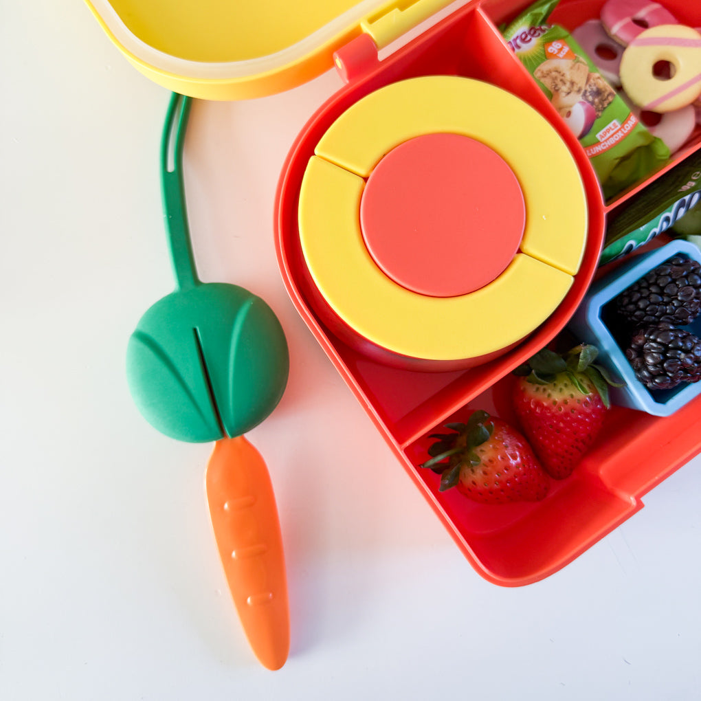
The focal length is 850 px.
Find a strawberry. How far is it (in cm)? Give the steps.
Position in the image: (562, 406)
Endpoints: (554, 477), (572, 348)
Span in pixels = √((572 − 554)² + (477 − 348)²) = 130 px
Actual span ≈ 4.5 cm
Distance from the camera = focal length × actual span ÷ span in pixels = 850 × 4.5 ÷ 130 = 29.4 cm
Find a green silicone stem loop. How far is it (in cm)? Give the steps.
Position in the image: (176, 192)
Endpoints: (173, 93), (181, 288)
Span in pixels = √((181 − 173)² + (288 − 93)²) = 195 px
Actual span ≈ 7.2 cm
Distance from the camera = focal length × actual span ÷ span in pixels = 850 × 7.2 ÷ 195 = 31.4 cm
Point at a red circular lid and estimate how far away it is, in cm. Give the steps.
Position in the image: (443, 214)
Endpoints: (361, 202), (523, 227)
Span in pixels = √((523 − 361)² + (227 − 202)²) = 164 px
Actual span ≈ 5.2 cm
Distance from the camera = focal length × actual span ÷ span in pixels = 850 × 5.2 ÷ 164 = 27.0 cm
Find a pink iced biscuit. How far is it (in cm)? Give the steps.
Position in the image: (600, 49)
Endpoints: (584, 23), (620, 85)
Span in pixels = √((620 − 584)² + (85 − 23)²) = 72 px
Actual span ≈ 2.7 cm
Distance from the camera = focal length × actual span ÷ span in pixels = 850 × 2.7 ÷ 72 = 31.9 cm
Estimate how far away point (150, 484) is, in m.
0.31
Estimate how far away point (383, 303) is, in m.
0.27
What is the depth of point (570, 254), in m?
0.28
